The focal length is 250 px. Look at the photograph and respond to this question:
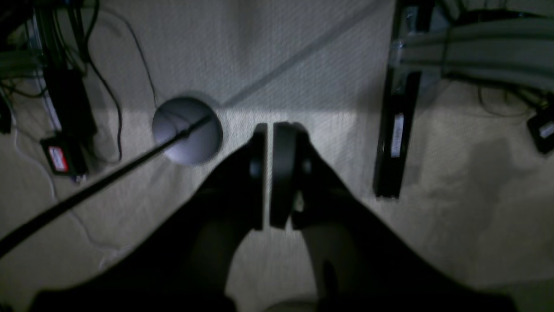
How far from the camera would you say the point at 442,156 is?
1.234ft

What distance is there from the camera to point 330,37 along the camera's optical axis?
343mm

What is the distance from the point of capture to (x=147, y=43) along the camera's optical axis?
0.399 m

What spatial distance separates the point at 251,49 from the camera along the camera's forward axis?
14.59 inches

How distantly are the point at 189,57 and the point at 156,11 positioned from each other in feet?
0.262

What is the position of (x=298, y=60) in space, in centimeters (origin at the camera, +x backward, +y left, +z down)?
(-36.3, -3.1, -14.1)

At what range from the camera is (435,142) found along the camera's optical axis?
1.216 feet

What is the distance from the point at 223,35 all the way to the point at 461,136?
1.273 feet

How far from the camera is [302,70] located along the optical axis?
36.6 cm

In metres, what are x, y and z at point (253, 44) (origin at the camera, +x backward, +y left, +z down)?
(-0.367, 0.034, -0.166)

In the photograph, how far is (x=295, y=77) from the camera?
37.2 centimetres

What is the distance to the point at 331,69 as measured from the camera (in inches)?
14.09

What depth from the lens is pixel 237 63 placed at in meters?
0.382

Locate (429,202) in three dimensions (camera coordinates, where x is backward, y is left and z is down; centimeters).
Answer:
(-40.5, -25.6, 7.8)
